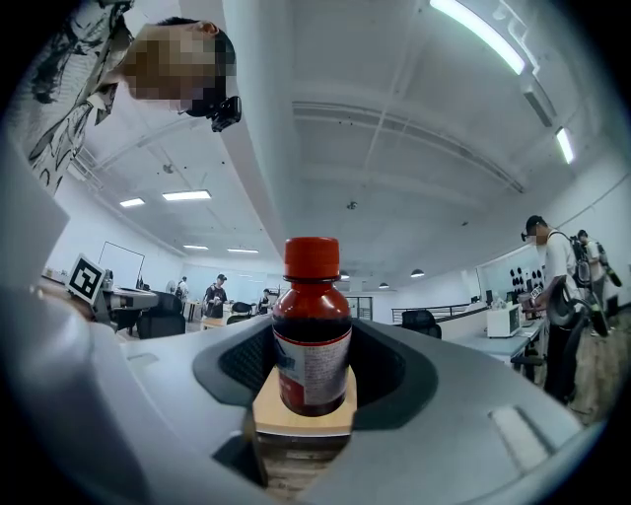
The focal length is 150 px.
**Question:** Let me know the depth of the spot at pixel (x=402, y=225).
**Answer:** 167.3 inches.

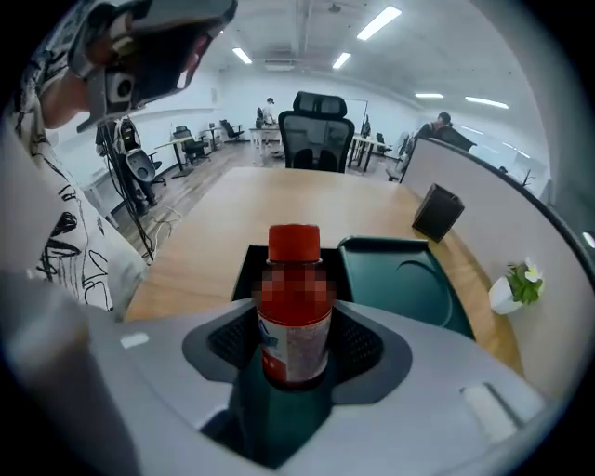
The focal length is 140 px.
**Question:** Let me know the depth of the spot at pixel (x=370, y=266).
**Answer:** 5.5 inches.

